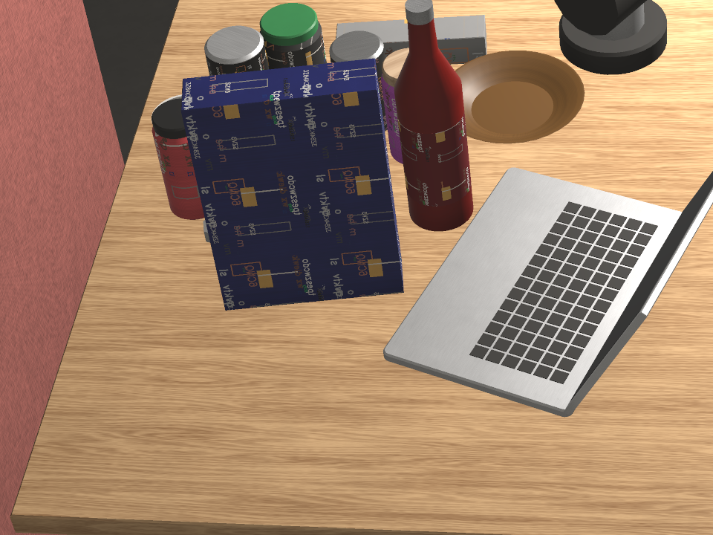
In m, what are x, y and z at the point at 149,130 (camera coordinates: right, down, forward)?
(-0.261, -0.173, 2.524)

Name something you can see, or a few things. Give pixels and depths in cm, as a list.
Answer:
- box (295, 183): 214.5 cm
- laptop (545, 289): 222.7 cm

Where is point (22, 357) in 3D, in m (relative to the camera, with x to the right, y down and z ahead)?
(-0.458, 0.123, 2.745)

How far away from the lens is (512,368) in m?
2.148

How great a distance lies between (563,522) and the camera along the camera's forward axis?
2008 mm

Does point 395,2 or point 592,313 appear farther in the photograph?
point 395,2

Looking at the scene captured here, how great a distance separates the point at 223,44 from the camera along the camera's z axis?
8.045ft

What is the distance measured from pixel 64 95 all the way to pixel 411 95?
85.1 cm

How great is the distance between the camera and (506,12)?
2.617 meters

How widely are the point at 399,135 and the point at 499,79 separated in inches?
7.71

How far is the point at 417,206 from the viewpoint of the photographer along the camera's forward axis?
231.8 cm

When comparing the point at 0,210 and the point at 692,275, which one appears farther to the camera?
the point at 0,210

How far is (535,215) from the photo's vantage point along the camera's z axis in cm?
231.6

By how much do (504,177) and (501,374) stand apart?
1.035 ft

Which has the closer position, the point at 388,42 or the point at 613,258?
the point at 613,258

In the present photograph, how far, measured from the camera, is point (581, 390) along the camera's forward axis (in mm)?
2060

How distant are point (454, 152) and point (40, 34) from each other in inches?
31.29

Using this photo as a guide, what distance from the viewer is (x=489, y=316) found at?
220.7 centimetres
